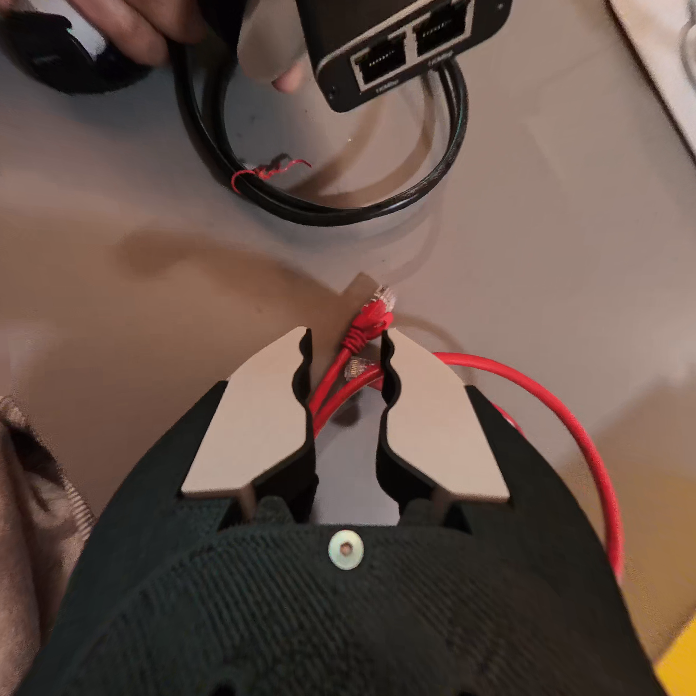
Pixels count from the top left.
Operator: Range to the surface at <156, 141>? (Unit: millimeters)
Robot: 141 millimeters
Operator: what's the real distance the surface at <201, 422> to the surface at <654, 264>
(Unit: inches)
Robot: 12.6 inches
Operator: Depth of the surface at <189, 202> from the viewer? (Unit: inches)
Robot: 5.6 inches
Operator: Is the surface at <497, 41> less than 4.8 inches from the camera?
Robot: no
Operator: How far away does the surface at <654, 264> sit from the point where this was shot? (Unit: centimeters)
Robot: 22.3 centimeters
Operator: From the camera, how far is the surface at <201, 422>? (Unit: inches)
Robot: 3.1 inches
